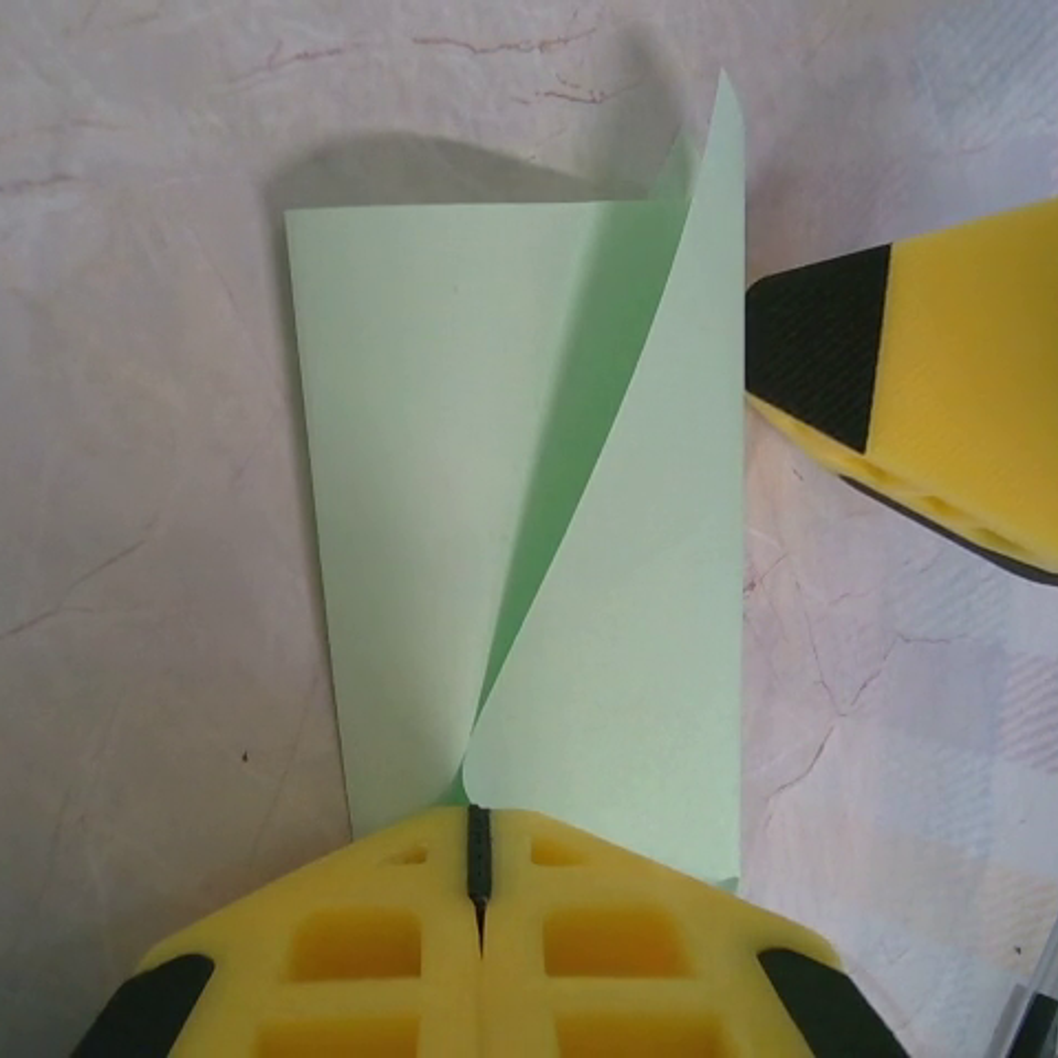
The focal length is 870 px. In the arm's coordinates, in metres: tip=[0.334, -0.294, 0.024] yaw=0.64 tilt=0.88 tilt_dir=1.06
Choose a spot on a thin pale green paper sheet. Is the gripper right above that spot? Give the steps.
Thin pale green paper sheet: pixel (523, 369)
Going straight down, the gripper lands at: (445, 843)
Gap right in the image ≈ 0.007 m
Gap up in the image ≈ 0.052 m
Image right, in the arm's axes = (cos(yaw), sin(yaw)) = (cos(0.64), sin(0.64)) = (0.802, 0.597)
Image up, in the arm's axes = (-sin(yaw), cos(yaw)) = (-0.597, 0.802)
Move = gap right × image right + gap up × image up = 0.007 × (0.802, 0.597) + 0.052 × (-0.597, 0.802) = (-0.025, 0.046) m
Goal = tip + move = (0.334, -0.294) + (-0.025, 0.046) = (0.309, -0.248) m
Length of the move = √((-0.025)² + 0.046²) = 0.052 m
Lined up (within 0.02 m)? 0.052 ≥ 0.02, so no
